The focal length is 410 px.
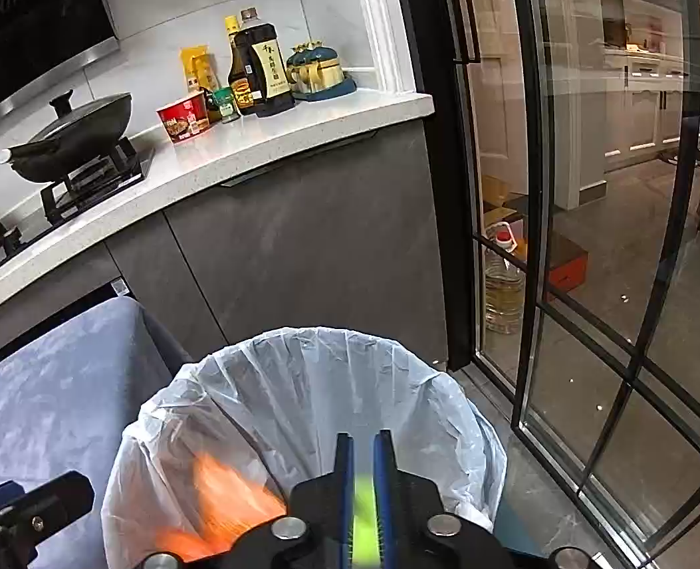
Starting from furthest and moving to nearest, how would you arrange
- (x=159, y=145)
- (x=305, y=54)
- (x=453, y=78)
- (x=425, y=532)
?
1. (x=159, y=145)
2. (x=305, y=54)
3. (x=453, y=78)
4. (x=425, y=532)

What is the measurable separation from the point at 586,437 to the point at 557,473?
0.535 feet

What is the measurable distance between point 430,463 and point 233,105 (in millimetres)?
979

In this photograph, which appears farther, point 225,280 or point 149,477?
point 225,280

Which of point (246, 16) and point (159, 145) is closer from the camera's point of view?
point (246, 16)

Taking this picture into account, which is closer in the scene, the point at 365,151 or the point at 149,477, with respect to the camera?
the point at 149,477

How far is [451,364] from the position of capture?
1.19 m

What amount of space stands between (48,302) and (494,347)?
112.9 centimetres

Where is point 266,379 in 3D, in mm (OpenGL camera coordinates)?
(-69, -76, -327)

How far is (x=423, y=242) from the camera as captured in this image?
2.983ft

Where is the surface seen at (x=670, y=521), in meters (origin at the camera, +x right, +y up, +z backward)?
(0.629, -0.431, -0.518)

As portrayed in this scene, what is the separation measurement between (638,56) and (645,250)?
0.27m

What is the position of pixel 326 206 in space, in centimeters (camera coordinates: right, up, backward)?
(-4.4, 14.9, -77.7)

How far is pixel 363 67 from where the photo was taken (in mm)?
878

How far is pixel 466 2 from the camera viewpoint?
63.1 centimetres

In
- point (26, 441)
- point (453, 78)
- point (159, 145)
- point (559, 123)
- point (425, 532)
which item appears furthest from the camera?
point (159, 145)

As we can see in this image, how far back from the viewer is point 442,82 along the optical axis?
29.59 inches

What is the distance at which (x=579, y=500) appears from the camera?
0.77 meters

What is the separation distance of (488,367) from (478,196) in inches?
20.87

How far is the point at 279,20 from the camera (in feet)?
3.44

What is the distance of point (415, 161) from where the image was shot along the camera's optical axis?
0.80m

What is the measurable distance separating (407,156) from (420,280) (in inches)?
11.92

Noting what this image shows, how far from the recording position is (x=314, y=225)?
0.79 meters
